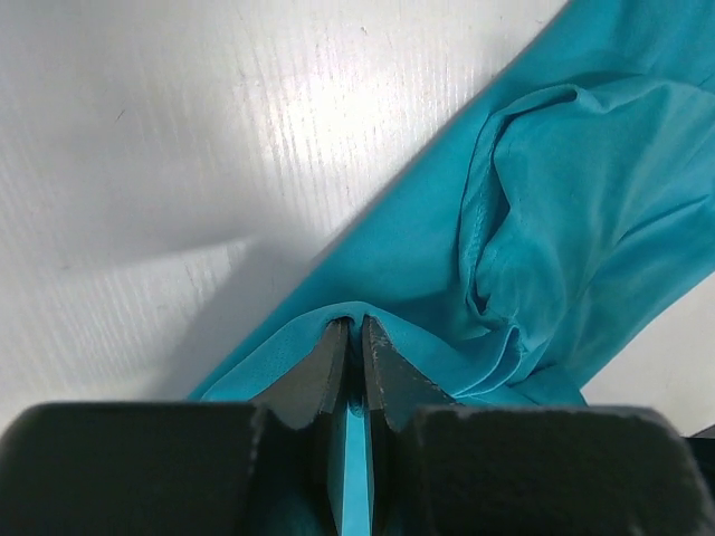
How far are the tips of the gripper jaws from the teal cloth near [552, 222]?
Right now, the teal cloth is 130 mm from the gripper tips.
